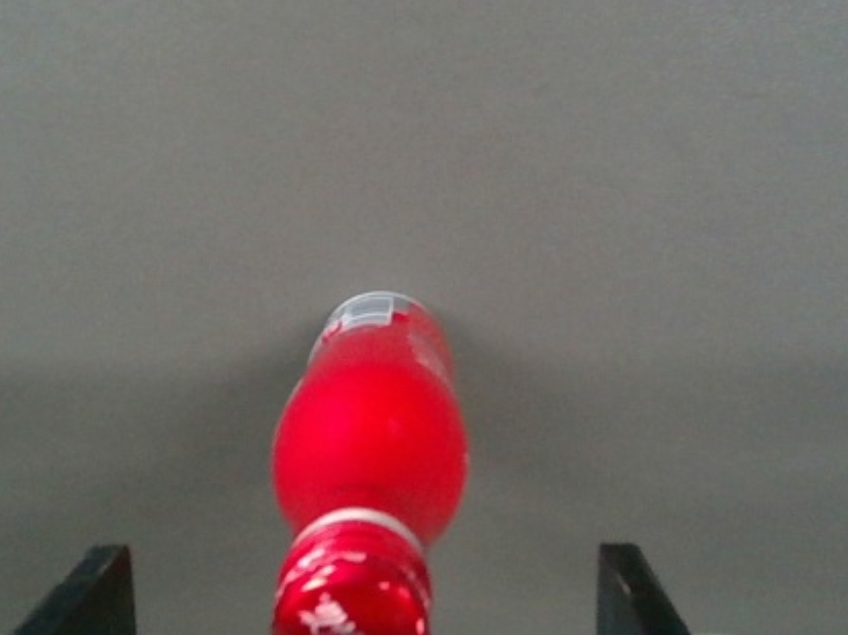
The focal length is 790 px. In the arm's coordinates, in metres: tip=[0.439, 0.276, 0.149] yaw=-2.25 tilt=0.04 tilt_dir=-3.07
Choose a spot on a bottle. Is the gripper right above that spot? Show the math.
Bottle: pixel (367, 435)
Where the gripper would land: (357, 559)
Error right in the picture ≈ 0.001 m
Error up in the picture ≈ 0.014 m
Picture right, in the arm's axes = (cos(yaw), sin(yaw)) = (cos(-2.25), sin(-2.25)) = (-0.628, -0.778)
Picture up, in the arm's axes = (-sin(yaw), cos(yaw)) = (0.778, -0.628)
Move = error right * picture right + error up * picture up = 0.001 * (-0.628, -0.778) + 0.014 * (0.778, -0.628) = (0.010, -0.010) m
Goal = tip + move = (0.439, 0.276) + (0.010, -0.010) = (0.449, 0.266) m
Distance to move = sqrt(0.010^2 + (-0.010)^2) = 0.014 m
Lined up (within 0.02 m)? 0.014 < 0.02, so yes
